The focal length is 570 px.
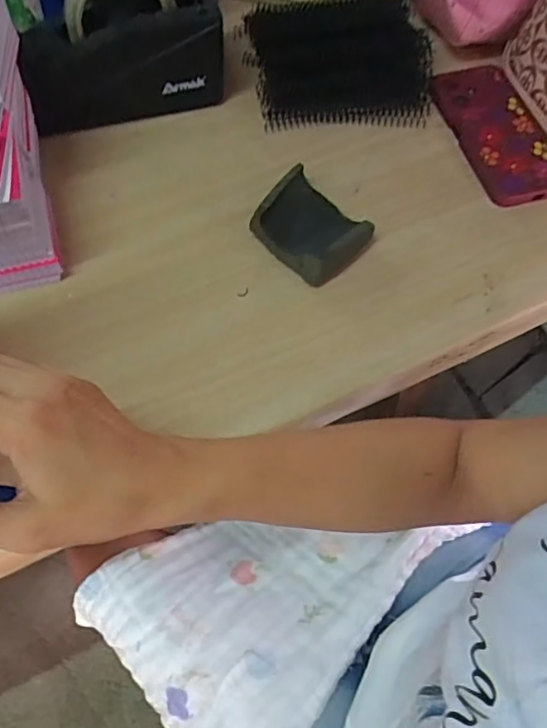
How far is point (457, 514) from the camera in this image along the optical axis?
0.38m

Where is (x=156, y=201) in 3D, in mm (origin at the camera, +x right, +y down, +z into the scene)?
(-109, -152, 524)

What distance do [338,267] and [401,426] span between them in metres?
0.17

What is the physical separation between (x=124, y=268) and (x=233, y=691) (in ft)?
1.24

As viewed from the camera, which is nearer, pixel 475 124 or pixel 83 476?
pixel 83 476

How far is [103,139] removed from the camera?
0.56 meters

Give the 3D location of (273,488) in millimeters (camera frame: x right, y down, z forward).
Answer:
(0, 68, 308)

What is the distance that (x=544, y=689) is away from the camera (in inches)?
8.27

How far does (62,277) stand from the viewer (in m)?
0.47

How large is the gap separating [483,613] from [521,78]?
57.2 cm

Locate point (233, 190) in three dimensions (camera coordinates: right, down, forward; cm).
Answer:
(-3.8, -16.6, 54.0)

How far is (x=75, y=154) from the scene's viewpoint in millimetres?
543

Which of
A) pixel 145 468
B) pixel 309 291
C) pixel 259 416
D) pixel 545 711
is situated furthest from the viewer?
pixel 309 291

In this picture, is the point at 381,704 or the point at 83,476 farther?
the point at 381,704

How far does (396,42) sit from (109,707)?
1244mm

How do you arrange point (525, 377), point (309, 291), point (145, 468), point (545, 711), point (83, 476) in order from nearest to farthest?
point (545, 711) → point (83, 476) → point (145, 468) → point (309, 291) → point (525, 377)

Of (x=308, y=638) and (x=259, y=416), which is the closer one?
(x=259, y=416)

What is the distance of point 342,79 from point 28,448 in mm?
514

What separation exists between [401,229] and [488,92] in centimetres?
22.0

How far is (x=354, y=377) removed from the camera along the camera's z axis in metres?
0.46

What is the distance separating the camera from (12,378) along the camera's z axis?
25.7 centimetres

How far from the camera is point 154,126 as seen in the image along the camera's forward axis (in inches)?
22.12

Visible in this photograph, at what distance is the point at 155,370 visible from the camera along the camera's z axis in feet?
1.46
